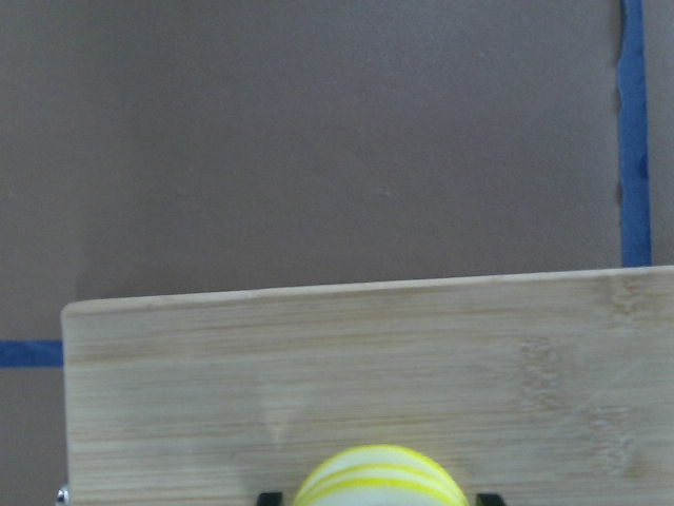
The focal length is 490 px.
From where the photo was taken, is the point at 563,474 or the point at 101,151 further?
the point at 101,151

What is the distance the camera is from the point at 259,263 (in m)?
0.18

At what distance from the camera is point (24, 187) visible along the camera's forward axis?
189 mm

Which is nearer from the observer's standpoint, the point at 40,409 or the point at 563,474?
the point at 563,474

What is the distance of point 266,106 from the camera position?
185 mm

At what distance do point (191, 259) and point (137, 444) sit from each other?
0.07 m

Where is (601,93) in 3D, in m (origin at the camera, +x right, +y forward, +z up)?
(0.097, 0.178, 0.058)

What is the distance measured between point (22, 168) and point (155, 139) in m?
0.05

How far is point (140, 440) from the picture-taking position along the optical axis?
166 mm

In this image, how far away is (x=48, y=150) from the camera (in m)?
0.19

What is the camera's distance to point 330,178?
183 millimetres

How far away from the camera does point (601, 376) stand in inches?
6.23

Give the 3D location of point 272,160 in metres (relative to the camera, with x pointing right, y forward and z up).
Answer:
(-0.025, 0.185, 0.034)

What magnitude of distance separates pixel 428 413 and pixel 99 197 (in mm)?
145

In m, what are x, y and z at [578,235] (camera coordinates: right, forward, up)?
(0.088, 0.178, 0.006)

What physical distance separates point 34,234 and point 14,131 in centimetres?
4.1

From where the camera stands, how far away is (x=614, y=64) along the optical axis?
178 millimetres

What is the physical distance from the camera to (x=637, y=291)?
15.8 cm

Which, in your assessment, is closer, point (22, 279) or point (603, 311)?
point (603, 311)

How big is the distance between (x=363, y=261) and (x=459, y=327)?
0.04 metres

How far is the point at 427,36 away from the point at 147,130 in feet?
0.37
